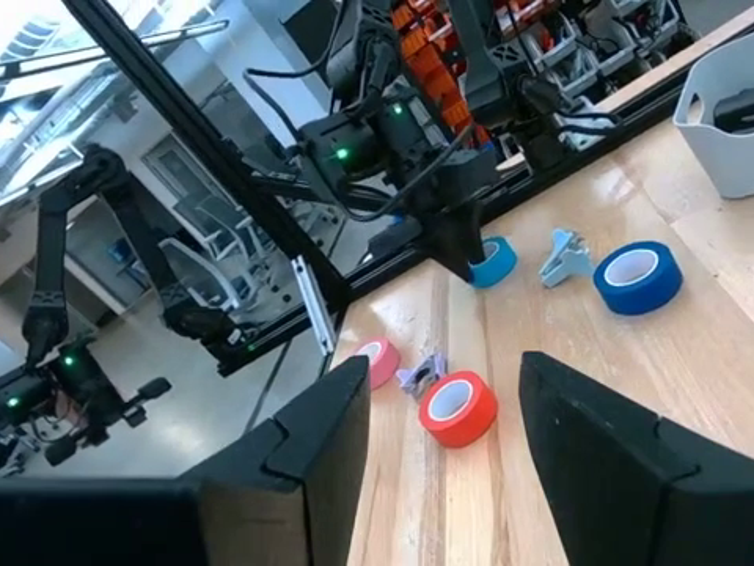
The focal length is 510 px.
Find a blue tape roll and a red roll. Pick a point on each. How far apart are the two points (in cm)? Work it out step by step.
Blue tape roll: pixel (638, 275), depth: about 40.3 cm
Red roll: pixel (461, 401), depth: about 42.6 cm
Offset in the image plane: about 17.3 cm
Depth offset = 42.6 - 40.3 = 2.3 cm
Straight-line distance = sqrt(offset in the image plane^2 + depth offset^2) = sqrt(17.3^2 + 2.3^2) = 17.5 cm
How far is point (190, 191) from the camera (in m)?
4.395
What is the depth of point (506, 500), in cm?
33.7
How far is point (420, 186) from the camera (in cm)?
50.3
